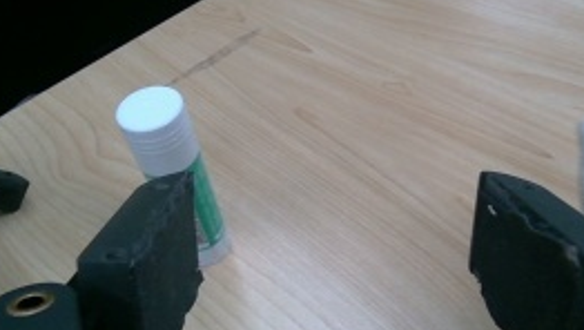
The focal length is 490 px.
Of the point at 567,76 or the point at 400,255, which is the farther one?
the point at 567,76

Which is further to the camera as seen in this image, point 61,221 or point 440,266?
point 61,221

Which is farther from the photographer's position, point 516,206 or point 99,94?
point 99,94

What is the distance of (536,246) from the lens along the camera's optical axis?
78mm

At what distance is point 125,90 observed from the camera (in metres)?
0.347

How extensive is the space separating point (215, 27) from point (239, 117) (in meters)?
0.111

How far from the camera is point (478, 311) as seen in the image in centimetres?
21.5

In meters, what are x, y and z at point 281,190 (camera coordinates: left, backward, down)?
(0.006, -0.272, 0.014)

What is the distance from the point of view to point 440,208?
0.832ft

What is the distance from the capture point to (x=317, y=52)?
35.4cm

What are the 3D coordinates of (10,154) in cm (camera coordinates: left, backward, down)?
(18.3, -31.5, -0.6)

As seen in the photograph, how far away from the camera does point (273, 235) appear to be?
0.253 metres

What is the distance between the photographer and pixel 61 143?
316mm

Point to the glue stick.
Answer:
[170,170]

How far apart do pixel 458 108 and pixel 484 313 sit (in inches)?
5.34

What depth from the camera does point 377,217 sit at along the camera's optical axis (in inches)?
10.00

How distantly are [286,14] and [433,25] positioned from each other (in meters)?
0.115

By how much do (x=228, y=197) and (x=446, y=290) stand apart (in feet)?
0.411
